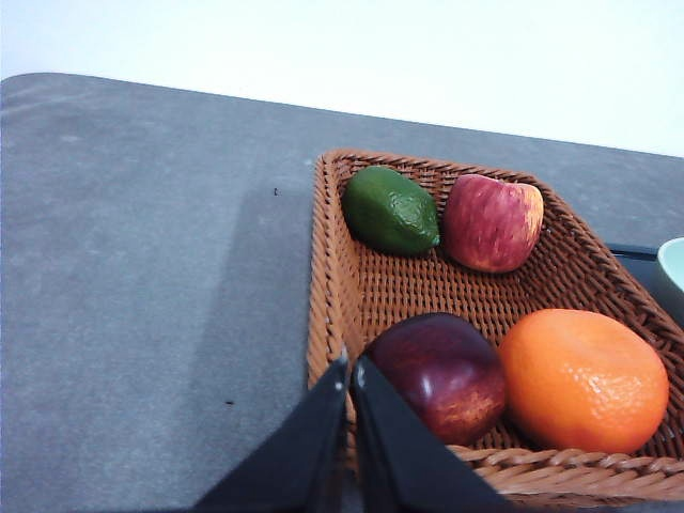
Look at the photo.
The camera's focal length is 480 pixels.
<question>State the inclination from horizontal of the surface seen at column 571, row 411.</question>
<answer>63 deg.</answer>
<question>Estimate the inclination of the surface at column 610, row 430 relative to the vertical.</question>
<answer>23 deg.</answer>
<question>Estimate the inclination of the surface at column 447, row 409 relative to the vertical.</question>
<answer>34 deg.</answer>
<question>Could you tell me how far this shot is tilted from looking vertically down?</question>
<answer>57 deg.</answer>
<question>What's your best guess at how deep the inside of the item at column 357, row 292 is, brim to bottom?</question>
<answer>5.5 centimeters.</answer>
